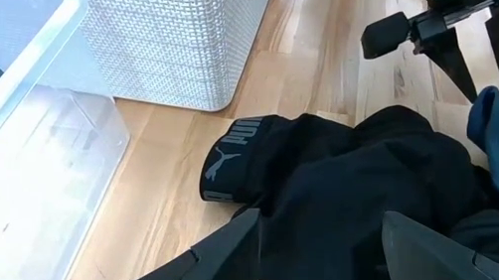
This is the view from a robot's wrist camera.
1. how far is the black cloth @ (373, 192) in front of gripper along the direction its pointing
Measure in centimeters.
Looks like 11.8 cm.
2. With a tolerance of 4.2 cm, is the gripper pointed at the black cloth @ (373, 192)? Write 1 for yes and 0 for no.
0
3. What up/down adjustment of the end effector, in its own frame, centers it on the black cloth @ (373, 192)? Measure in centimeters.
You'd move 3.6 cm down.
